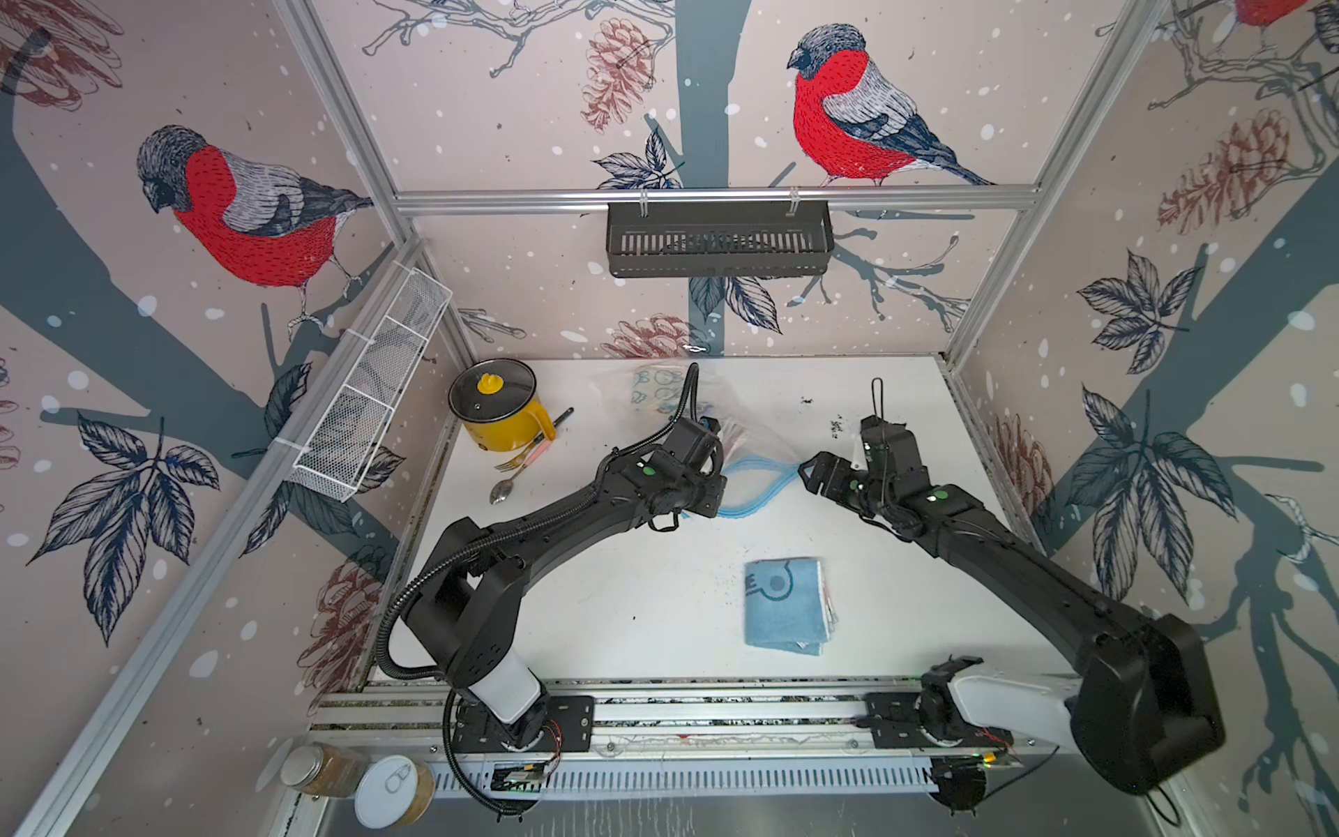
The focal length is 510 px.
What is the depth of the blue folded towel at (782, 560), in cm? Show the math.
Physical size ≈ 12.9 cm
Endpoints: (745, 561), (820, 560)
Size in the image = √((820 − 745)² + (561 − 560)²) = 75 px
Distance from the camera = focal length × physical size / size in the image = 510 × 12.9 / 75 = 87.7 cm
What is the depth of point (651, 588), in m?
0.881
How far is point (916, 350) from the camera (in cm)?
126.4
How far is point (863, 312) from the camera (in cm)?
118.0
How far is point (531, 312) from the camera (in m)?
1.173
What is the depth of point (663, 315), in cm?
118.6
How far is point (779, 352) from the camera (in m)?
1.261
